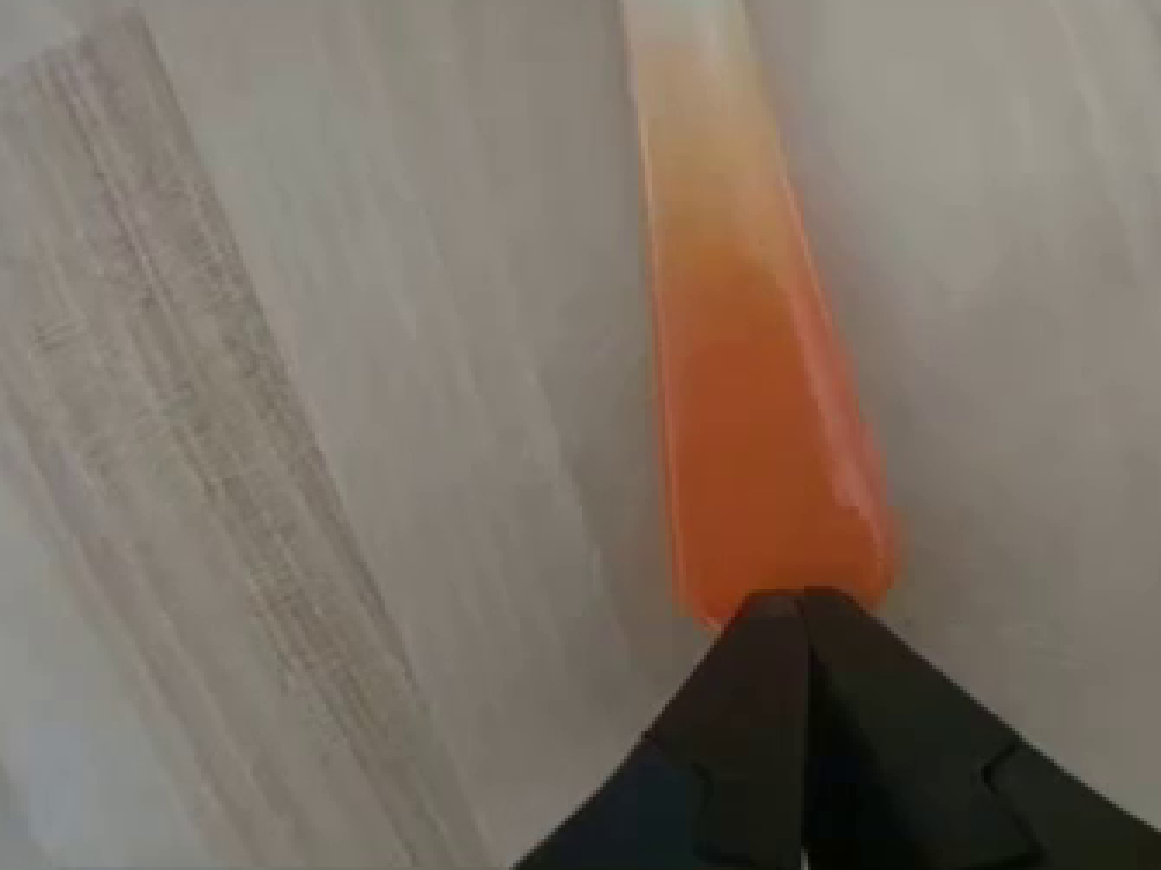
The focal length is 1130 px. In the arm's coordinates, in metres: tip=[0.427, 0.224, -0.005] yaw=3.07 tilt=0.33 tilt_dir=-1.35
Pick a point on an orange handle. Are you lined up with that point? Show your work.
Orange handle: pixel (781, 528)
Going straight down, the gripper lands at: (799, 654)
Offset right in the image ≈ -0.002 m
Offset up in the image ≈ 0.014 m
Image right, in the arm's axes = (cos(yaw), sin(yaw)) = (cos(3.07), sin(3.07)) = (-0.997, 0.072)
Image up, in the arm's axes = (-sin(yaw), cos(yaw)) = (-0.072, -0.997)
Move = offset right * image right + offset up * image up = -0.002 * (-0.997, 0.072) + 0.014 * (-0.072, -0.997) = (0.001, -0.014) m
Goal = tip + move = (0.427, 0.224) + (0.001, -0.014) = (0.428, 0.210) m
Length of the move = sqrt(0.001^2 + (-0.014)^2) = 0.014 m
Lined up (within 0.02 m)? 0.014 < 0.02, so yes
